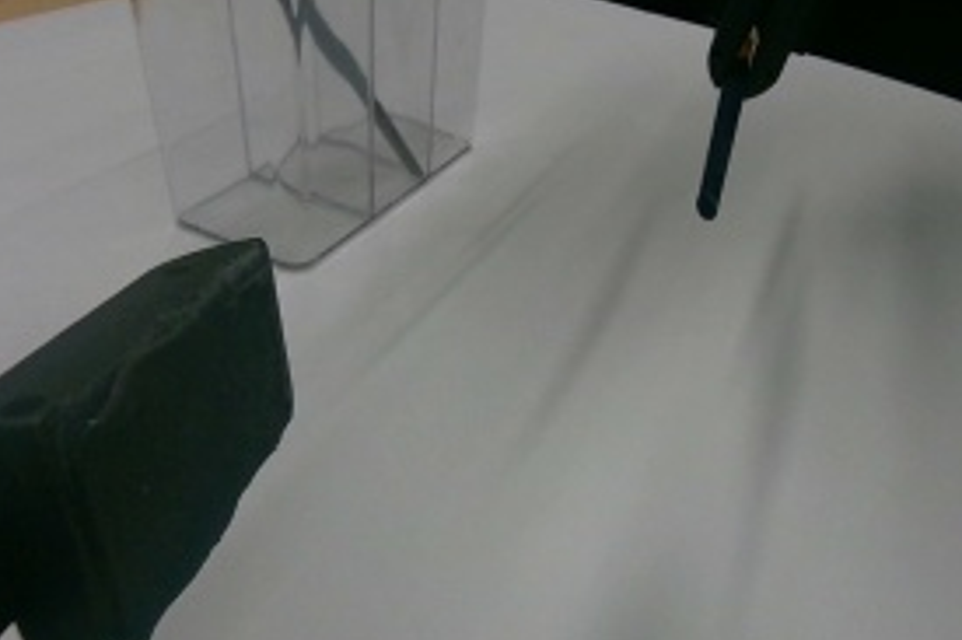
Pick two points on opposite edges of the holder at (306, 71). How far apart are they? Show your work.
Actual span ≈ 13.0 cm
Opposite edges: (147, 105), (482, 49)
Span in pixels = √((482 − 147)² + (105 − 49)²) = 340 px
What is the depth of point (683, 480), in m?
0.219
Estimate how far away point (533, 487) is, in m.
0.209
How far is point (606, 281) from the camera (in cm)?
29.2
